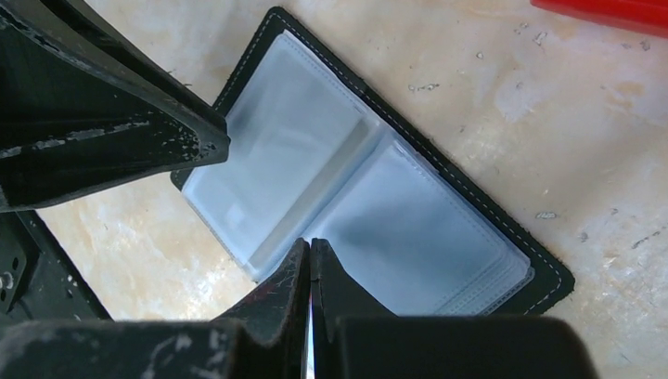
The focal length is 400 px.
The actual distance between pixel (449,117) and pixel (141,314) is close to 212 mm.
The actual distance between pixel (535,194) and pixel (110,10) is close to 240 mm.
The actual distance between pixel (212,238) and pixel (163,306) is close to 61 mm.
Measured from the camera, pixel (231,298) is 206 mm away.
